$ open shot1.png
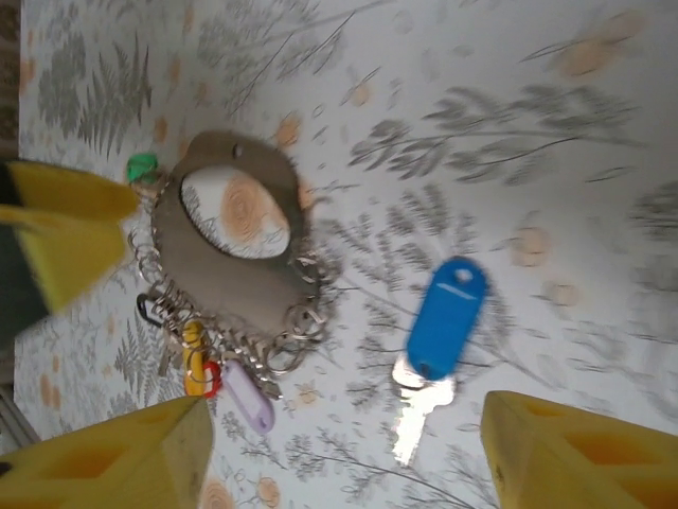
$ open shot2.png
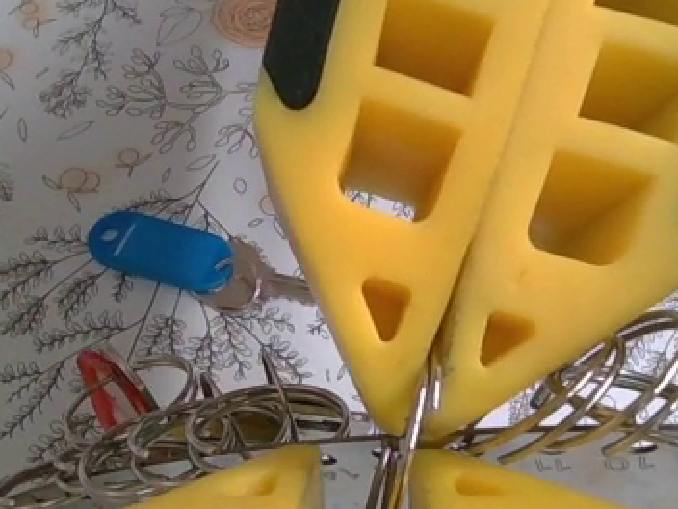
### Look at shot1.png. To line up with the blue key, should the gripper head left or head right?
right

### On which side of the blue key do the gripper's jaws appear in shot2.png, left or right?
right

